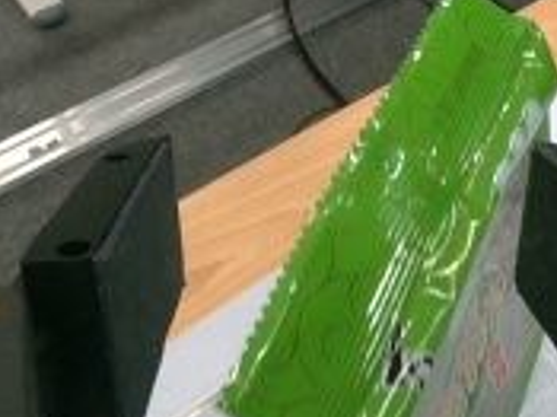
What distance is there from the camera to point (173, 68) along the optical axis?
50.67 inches

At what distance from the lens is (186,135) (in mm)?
1201

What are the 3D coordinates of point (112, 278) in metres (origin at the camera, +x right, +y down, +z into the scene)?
(-0.019, 0.008, 0.081)

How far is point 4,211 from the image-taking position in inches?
43.53

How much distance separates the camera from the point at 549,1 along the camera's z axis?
413 mm

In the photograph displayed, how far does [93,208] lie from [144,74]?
123.6 cm

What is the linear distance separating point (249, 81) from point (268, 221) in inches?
38.72

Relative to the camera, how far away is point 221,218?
32.2 cm

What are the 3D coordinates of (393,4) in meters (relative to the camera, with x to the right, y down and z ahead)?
(0.235, -0.415, 1.401)

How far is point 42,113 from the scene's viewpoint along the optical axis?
1.222m

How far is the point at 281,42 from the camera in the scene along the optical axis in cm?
133.4

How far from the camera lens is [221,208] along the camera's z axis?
32.6 cm

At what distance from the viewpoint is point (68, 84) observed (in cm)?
126.2

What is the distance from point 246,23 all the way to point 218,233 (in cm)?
111.1

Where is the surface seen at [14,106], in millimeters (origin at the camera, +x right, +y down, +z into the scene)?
(-462, -179, 1230)
